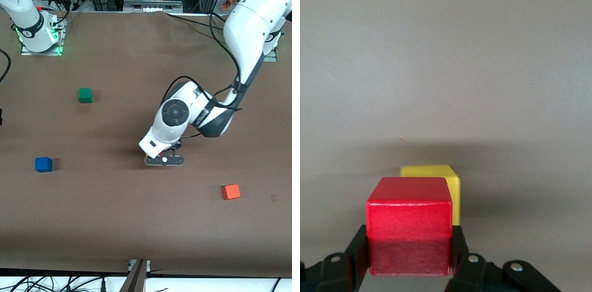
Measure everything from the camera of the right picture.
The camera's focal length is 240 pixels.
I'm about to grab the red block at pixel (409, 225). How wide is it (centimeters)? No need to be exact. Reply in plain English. The breadth of the red block at pixel (409, 225) is about 5 centimeters.
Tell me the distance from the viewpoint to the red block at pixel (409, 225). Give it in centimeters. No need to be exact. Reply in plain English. In this image, the depth of the red block at pixel (409, 225) is roughly 14 centimeters.
